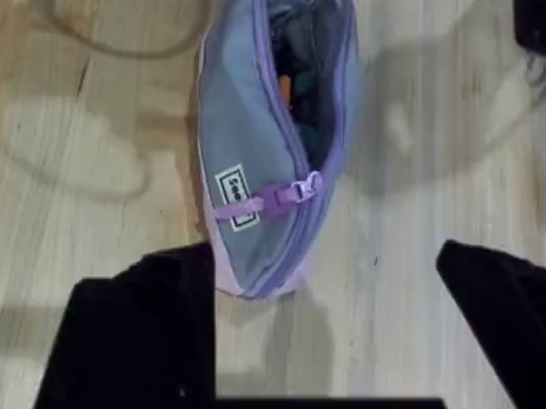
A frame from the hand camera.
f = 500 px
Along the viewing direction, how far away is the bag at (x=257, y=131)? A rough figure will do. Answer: Approximately 0.30 meters.
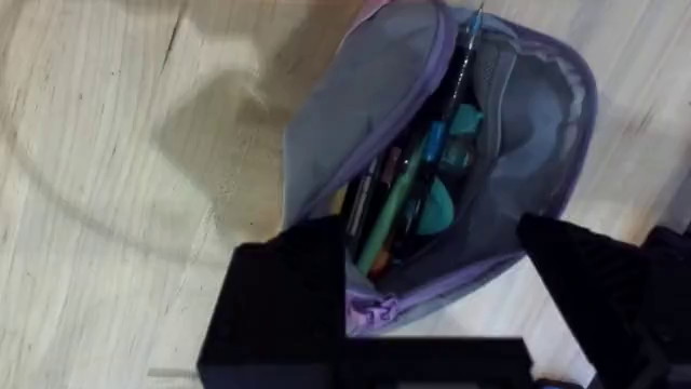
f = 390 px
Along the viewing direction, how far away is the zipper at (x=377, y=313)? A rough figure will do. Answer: Approximately 0.21 meters.
